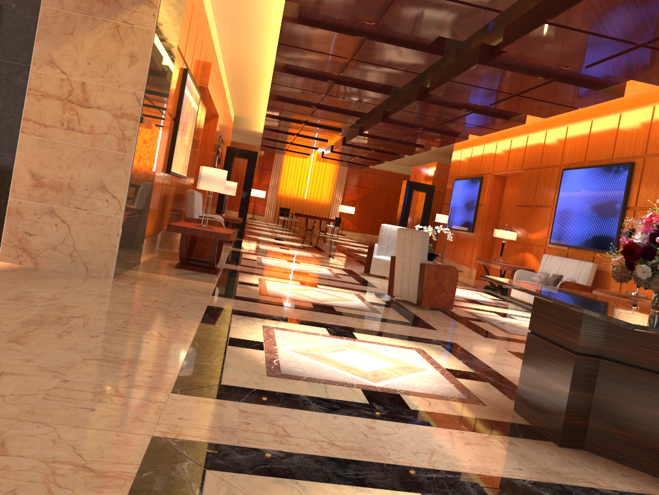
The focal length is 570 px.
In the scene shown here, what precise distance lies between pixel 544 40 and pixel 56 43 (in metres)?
5.04

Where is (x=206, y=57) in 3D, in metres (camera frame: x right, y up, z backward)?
(-2.18, 3.36, -10.02)

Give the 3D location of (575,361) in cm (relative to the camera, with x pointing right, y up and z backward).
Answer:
(126, -58, -297)

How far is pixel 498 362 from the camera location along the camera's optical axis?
4814 millimetres

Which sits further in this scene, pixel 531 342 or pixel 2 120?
pixel 2 120

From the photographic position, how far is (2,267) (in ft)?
16.7

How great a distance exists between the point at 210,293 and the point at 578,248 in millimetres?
6920

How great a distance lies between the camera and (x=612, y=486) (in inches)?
102

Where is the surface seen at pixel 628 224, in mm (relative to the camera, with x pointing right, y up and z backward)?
(4583, 349, -8784)

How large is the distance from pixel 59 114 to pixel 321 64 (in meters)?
4.73

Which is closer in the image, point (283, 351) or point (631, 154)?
point (283, 351)

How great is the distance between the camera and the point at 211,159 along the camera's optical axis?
13211 millimetres

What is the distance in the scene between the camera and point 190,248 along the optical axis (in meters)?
7.48

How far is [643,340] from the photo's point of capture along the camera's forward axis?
2.88 m

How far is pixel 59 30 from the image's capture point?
5229 millimetres

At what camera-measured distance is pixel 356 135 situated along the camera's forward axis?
16360mm

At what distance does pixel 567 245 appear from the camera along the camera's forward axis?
10.2 m

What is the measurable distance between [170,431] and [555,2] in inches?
214

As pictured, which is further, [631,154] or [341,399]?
[631,154]

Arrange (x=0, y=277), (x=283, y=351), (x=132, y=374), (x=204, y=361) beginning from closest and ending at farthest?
(x=132, y=374) → (x=204, y=361) → (x=283, y=351) → (x=0, y=277)

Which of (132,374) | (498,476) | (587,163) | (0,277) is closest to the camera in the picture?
(498,476)

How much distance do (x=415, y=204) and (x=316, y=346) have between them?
62.3ft

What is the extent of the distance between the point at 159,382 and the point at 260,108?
1793 cm
